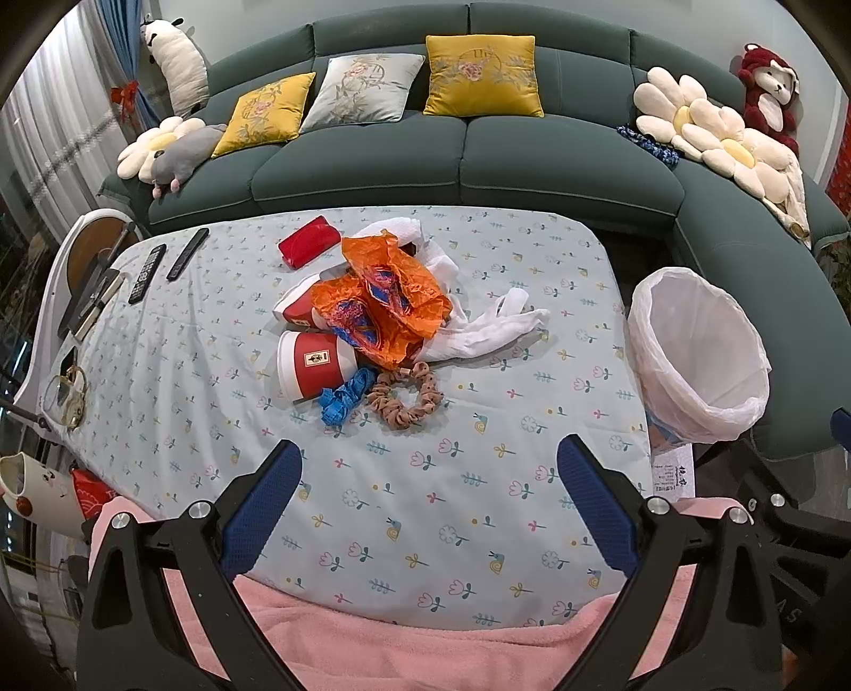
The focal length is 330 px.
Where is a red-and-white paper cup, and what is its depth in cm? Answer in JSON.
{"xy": [314, 363], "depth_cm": 33.0}
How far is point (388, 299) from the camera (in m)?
0.351
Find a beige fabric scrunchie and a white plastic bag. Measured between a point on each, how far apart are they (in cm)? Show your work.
Beige fabric scrunchie: pixel (397, 416), depth: about 31.2 cm
White plastic bag: pixel (701, 363), depth: about 42.2 cm
Gap in the image plane: about 51.1 cm
Depth gap = 42.2 - 31.2 = 11.0 cm
Total distance = sqrt(gap in the image plane^2 + depth gap^2) = sqrt(51.1^2 + 11.0^2) = 52.3 cm
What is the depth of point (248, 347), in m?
0.395
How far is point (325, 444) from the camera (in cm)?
31.4
